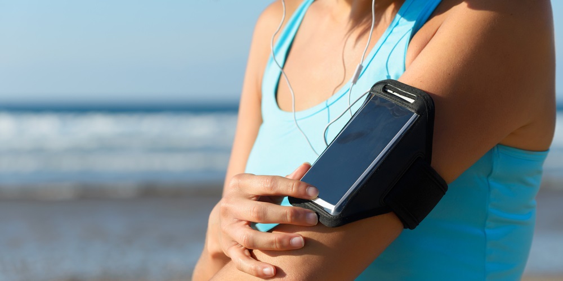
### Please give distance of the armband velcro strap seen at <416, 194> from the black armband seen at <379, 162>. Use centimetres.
4.7 cm.

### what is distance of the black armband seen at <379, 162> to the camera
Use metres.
0.738 m.

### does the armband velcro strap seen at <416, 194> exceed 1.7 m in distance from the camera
No.

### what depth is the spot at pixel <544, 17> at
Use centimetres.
79.1 cm.

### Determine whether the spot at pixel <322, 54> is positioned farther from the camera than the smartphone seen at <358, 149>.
Yes.

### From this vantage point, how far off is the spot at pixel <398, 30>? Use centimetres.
85.8 cm.

